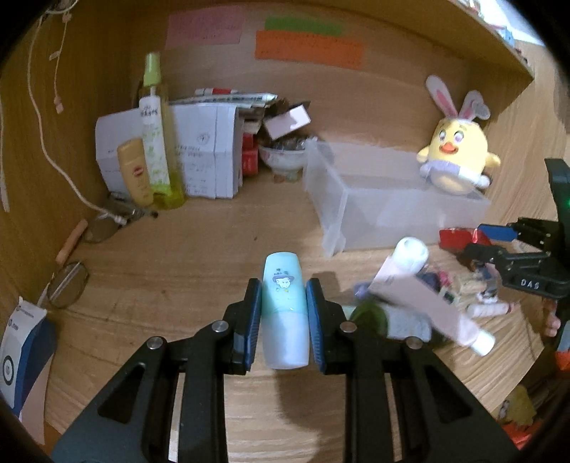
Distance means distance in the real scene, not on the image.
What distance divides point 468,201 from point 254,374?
29.7 cm

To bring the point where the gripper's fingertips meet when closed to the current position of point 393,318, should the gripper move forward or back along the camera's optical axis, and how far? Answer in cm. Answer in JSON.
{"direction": "back", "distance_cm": 1.8}

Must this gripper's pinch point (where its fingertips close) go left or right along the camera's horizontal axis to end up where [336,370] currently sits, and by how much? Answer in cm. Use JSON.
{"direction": "right", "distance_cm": 1.8}

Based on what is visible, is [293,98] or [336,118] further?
[336,118]

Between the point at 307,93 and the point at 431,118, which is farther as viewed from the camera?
the point at 431,118

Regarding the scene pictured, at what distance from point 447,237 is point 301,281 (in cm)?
22.9

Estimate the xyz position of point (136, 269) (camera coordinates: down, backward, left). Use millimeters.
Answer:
(42, -191, 158)

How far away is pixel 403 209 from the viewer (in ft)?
0.66

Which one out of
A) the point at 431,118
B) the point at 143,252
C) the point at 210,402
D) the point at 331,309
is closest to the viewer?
the point at 210,402

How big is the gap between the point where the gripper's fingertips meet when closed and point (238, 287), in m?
0.07

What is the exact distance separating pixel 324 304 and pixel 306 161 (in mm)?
256

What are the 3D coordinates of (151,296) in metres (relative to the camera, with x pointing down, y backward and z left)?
(0.062, -0.169, 0.123)

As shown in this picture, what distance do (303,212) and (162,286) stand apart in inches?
7.69

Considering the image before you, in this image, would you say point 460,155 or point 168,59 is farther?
point 460,155

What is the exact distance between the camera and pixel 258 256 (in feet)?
0.73

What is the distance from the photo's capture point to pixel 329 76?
1.124 ft

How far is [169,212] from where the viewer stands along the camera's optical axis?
0.28 m

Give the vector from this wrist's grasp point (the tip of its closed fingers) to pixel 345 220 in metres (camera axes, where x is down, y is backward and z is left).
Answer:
(-0.044, -0.070, -0.057)

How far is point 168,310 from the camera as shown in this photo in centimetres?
16.1

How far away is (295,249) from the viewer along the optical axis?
234 mm

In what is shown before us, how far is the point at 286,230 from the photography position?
25.8cm

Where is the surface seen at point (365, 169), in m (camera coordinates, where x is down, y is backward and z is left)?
(-0.101, -0.337, -0.133)

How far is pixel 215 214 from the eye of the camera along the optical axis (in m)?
0.28

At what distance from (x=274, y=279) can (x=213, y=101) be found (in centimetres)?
26.7

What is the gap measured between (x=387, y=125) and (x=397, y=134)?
0.118 ft

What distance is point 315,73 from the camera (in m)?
0.34

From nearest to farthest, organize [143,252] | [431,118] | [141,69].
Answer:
1. [143,252]
2. [141,69]
3. [431,118]
